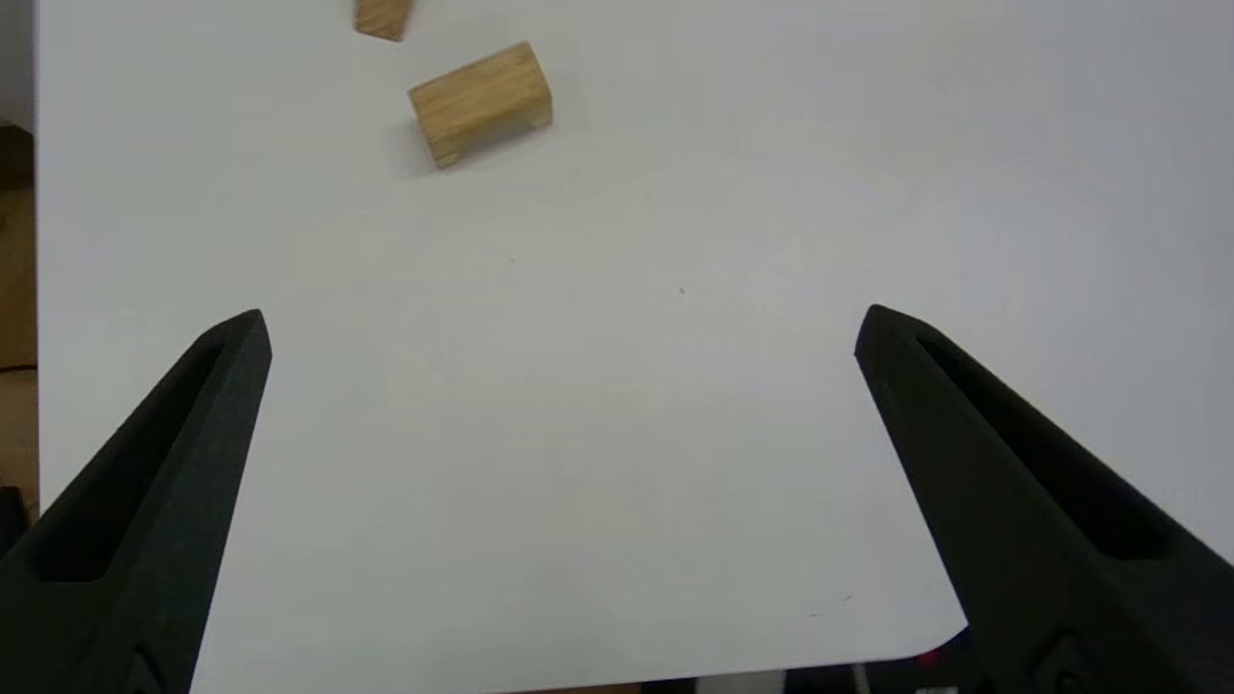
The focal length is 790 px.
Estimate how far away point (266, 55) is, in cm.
39.0
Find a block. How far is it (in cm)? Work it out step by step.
Position in the image: (487, 98)
Opposite edges: (423, 130), (545, 79)
Span in pixels = √((545 − 423)² + (130 − 79)²) = 132 px
Physical span ≈ 5.9 cm
Distance = focal length × physical span ÷ span in pixels = 790 × 5.9 ÷ 132 = 35.3 cm
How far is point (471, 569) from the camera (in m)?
0.351
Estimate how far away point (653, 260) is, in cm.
36.4
